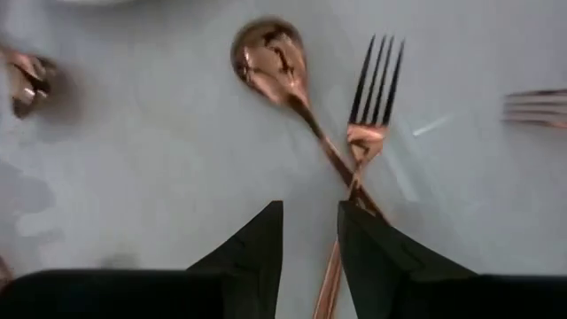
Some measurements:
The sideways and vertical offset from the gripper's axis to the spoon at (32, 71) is 7.1 inches to the left and 1.8 inches up.
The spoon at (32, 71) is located 8.4 inches from the end effector's fingertips.
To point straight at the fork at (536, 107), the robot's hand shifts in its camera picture up.
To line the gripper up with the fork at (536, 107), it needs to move 4.7 inches to the right.
